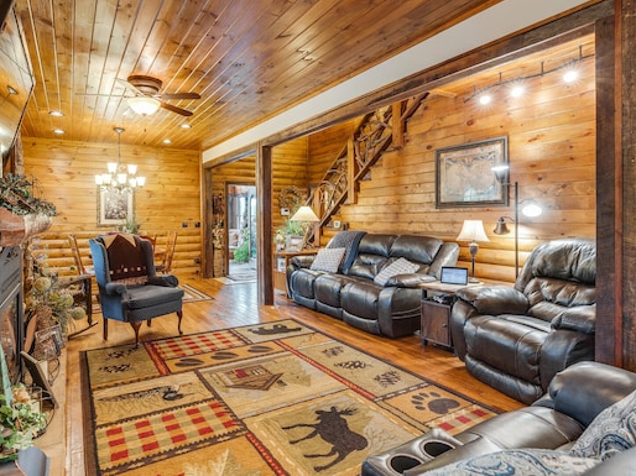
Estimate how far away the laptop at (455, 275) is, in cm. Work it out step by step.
Edge pixels: (440, 274), (468, 276)
Real size: about 26.6 cm
Apparent size = sqrt((468 - 440)^2 + (276 - 274)^2) = 28 px
Focal length: about 380 px
Distance from the camera = focal length * real size / apparent size = 380 * 26.6 / 28 = 361.0 cm
